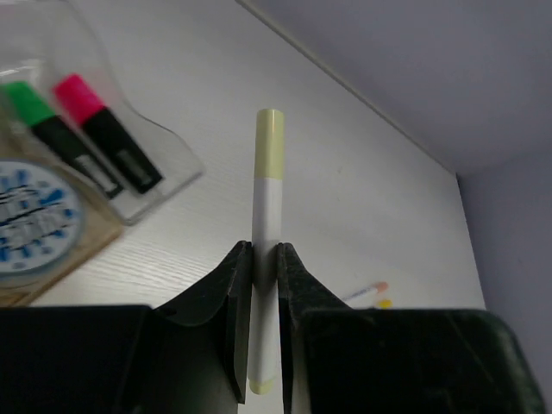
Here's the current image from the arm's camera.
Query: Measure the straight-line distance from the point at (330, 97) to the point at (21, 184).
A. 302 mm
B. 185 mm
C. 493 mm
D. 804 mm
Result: C
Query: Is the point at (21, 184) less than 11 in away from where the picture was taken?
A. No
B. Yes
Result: B
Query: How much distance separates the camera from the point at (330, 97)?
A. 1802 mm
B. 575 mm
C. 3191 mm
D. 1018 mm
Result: B
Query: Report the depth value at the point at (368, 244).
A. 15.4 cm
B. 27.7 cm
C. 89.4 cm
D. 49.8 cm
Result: D
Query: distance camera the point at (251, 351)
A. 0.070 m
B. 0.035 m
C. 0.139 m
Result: C
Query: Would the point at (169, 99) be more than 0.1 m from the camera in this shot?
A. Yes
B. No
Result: A
